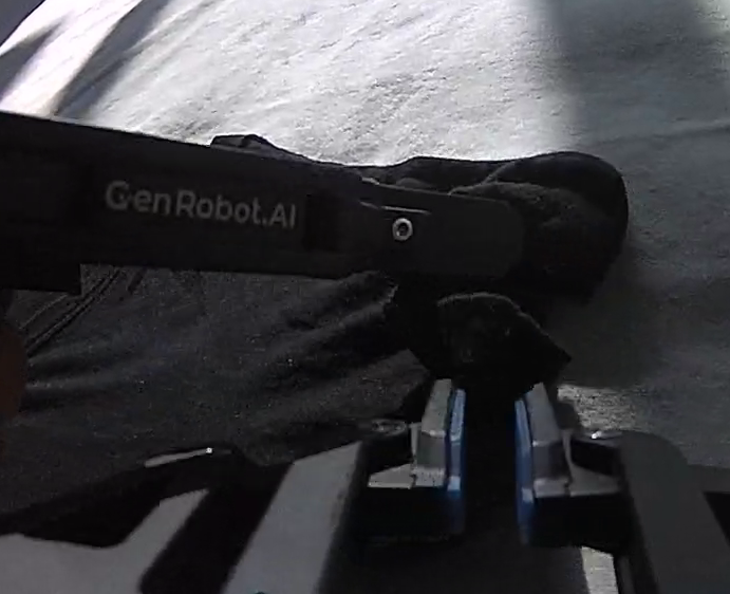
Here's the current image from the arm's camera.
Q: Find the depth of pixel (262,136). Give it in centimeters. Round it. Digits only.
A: 33
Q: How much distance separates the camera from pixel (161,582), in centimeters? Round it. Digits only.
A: 7
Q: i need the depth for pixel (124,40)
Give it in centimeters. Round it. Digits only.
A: 54
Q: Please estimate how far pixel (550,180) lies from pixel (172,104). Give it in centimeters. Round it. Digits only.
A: 26
